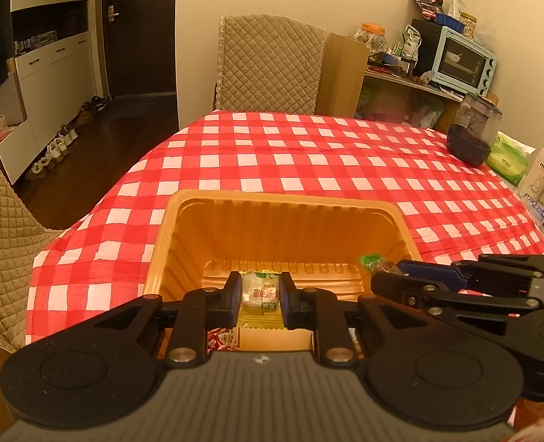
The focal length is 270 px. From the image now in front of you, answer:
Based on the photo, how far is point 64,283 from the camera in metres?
0.206

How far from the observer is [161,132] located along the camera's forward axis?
6.336 feet

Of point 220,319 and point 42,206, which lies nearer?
point 220,319

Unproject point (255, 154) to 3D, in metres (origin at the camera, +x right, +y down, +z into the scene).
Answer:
(-0.025, -0.100, 0.397)

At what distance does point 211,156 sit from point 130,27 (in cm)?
280.7

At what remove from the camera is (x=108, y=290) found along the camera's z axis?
0.208m

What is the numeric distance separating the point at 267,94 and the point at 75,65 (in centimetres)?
213.7

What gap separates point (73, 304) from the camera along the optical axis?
0.194 metres

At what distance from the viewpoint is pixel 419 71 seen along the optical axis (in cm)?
102.2

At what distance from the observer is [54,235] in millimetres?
619

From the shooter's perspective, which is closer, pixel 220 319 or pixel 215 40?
pixel 220 319

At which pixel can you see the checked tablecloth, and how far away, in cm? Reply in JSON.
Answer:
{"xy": [304, 158], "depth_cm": 40.5}

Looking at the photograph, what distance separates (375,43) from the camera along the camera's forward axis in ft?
3.064

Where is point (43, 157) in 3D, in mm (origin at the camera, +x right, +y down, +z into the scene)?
(-1699, -457, 1415)

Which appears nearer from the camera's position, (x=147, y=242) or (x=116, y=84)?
(x=147, y=242)

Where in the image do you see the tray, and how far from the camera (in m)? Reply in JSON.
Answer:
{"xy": [268, 215], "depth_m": 0.233}

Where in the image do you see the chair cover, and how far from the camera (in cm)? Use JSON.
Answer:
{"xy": [268, 64], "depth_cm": 94.1}

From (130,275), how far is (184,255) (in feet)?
0.227

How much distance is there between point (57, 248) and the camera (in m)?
0.241

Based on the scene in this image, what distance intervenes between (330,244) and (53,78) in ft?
8.082
